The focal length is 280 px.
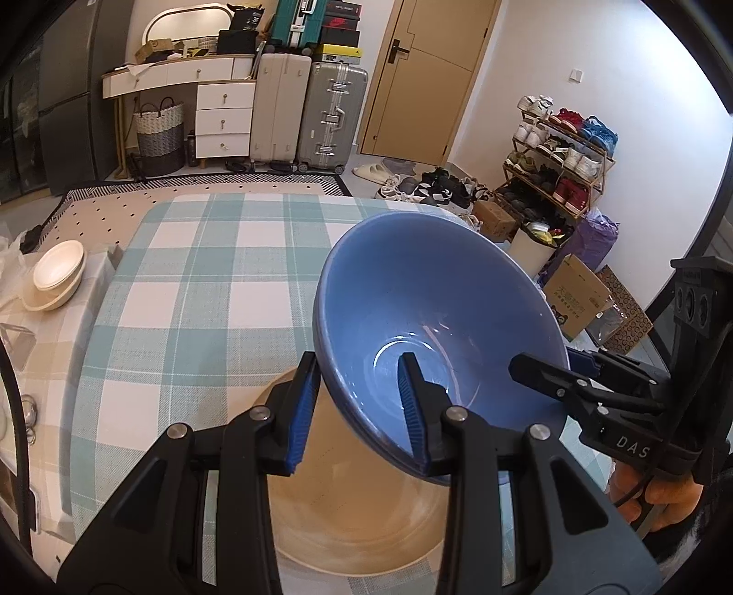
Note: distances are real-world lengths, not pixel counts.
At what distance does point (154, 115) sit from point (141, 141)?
0.863 ft

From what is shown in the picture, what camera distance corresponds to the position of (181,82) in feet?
3.931

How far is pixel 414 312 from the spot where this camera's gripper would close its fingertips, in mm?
76

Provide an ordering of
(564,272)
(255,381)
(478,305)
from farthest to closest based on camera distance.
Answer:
(564,272) → (255,381) → (478,305)

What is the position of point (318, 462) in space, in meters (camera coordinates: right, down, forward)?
(-0.043, 0.185, 0.251)

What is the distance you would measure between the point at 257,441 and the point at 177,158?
2.390m

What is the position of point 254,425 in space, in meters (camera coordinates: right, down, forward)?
(-0.029, 0.039, 0.068)

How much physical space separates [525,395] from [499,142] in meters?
2.912

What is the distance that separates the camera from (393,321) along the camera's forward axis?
0.187 metres

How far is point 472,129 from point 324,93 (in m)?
1.854

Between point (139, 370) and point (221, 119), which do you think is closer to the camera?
point (139, 370)

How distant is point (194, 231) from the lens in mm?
481

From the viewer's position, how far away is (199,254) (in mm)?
441

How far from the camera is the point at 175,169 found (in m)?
1.721

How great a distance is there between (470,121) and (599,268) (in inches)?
84.94

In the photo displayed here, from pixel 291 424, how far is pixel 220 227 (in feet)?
1.737

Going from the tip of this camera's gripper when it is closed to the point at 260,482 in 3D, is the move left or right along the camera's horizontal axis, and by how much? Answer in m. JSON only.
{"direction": "left", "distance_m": 0.022}

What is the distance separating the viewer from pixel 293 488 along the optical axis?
0.223 metres

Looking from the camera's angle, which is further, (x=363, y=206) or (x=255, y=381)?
(x=363, y=206)

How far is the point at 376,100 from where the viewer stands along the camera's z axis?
2283 mm

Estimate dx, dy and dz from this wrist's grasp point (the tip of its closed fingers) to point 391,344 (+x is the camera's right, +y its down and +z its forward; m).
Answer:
(0.021, 0.003, 0.052)

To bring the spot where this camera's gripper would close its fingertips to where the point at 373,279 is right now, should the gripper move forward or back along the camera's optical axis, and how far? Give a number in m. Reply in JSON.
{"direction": "forward", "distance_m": 0.048}

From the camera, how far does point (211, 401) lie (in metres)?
0.278

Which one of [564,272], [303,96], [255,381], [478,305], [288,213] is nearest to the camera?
[478,305]

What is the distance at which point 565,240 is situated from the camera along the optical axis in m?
1.484

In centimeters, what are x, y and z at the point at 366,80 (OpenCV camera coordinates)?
(4.7, -148.6, 162.9)

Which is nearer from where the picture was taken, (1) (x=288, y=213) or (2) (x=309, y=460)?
(2) (x=309, y=460)
